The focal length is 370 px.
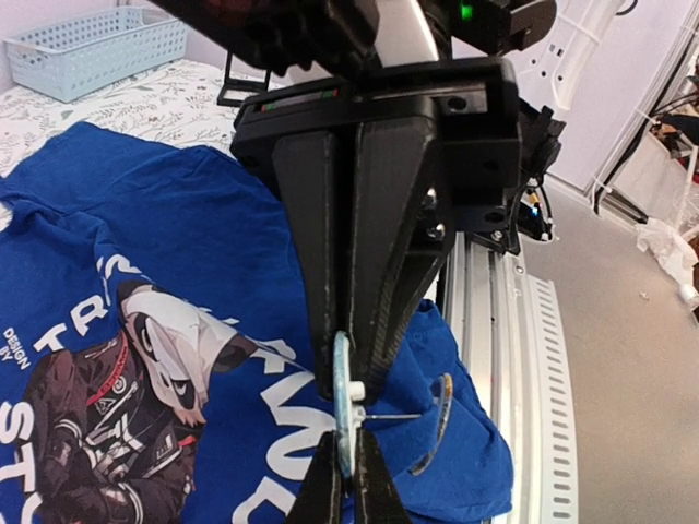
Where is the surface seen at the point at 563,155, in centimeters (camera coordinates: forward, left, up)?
(58.2, -39.4, 18.5)

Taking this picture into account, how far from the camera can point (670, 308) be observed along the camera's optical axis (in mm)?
428

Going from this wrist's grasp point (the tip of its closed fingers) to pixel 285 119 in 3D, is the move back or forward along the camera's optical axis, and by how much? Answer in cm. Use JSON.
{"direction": "forward", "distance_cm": 2.1}

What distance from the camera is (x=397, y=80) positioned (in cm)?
10.7

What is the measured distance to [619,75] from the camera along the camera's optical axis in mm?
455

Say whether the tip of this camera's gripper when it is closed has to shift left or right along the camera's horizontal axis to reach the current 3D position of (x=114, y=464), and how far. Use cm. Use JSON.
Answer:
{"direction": "left", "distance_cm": 12.0}

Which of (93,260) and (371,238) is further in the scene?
(93,260)

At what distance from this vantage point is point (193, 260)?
272 mm

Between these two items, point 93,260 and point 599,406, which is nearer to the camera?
point 93,260

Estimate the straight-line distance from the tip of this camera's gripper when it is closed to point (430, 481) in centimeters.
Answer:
10.7

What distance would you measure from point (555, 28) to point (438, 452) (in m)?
0.394

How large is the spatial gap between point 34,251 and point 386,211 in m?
0.289

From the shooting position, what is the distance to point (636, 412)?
0.272 meters

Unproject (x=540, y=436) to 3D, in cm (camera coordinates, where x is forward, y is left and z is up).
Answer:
(23.7, -14.9, -13.8)

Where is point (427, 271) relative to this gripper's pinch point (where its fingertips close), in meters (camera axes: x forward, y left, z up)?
(0.036, -0.028, 0.047)

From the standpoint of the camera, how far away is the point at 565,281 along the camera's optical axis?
15.25 inches

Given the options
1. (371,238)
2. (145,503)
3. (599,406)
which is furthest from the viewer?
(599,406)

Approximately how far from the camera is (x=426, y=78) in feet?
0.343

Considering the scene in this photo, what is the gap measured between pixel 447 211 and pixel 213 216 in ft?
0.778

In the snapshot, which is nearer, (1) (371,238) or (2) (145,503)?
(1) (371,238)

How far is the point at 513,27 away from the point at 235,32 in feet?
0.517

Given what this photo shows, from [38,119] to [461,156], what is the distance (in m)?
0.529

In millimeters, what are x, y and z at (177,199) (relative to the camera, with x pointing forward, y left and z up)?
(313, 153, 53)

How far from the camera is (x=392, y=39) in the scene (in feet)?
0.329

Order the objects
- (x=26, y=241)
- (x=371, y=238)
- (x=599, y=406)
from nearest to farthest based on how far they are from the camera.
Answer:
(x=371, y=238)
(x=26, y=241)
(x=599, y=406)

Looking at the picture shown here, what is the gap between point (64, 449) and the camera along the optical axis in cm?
14.8

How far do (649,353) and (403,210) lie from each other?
45.0cm
